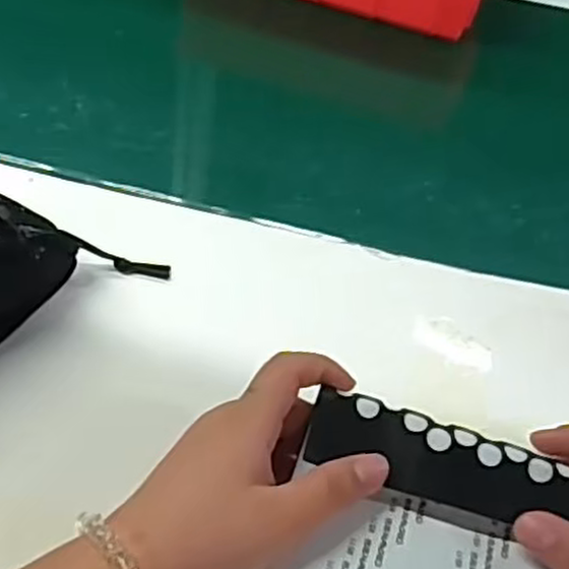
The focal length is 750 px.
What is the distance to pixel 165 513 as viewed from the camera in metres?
0.29

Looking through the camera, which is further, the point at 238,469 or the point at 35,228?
the point at 35,228

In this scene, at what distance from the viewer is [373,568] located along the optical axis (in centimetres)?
30.4

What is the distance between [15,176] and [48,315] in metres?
0.12

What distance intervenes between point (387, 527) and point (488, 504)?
42mm

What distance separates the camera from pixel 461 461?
0.32 m

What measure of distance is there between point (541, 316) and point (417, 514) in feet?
0.61

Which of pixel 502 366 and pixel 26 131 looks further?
pixel 26 131

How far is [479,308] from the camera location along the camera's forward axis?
460 millimetres

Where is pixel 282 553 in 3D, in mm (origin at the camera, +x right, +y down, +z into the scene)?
(-1, 104, 287)

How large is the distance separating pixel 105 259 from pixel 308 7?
0.38 m

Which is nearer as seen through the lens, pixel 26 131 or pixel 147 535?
pixel 147 535

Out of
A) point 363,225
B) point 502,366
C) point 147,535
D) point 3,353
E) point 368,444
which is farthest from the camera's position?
point 363,225

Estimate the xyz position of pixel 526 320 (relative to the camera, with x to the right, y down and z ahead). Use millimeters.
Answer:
(143, 22, 453)

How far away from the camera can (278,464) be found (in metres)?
0.31

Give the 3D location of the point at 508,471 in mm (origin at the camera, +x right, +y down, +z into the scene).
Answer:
(94, 79, 320)

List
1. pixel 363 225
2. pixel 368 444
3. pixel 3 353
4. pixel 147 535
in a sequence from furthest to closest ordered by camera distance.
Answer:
pixel 363 225 > pixel 3 353 > pixel 368 444 > pixel 147 535

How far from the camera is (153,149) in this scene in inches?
20.92

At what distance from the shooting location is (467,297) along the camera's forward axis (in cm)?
46.5

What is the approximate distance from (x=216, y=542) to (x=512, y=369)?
223 millimetres

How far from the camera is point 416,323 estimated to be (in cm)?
44.9

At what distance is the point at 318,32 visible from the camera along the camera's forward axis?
701 millimetres

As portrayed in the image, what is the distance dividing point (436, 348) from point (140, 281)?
17.7 centimetres
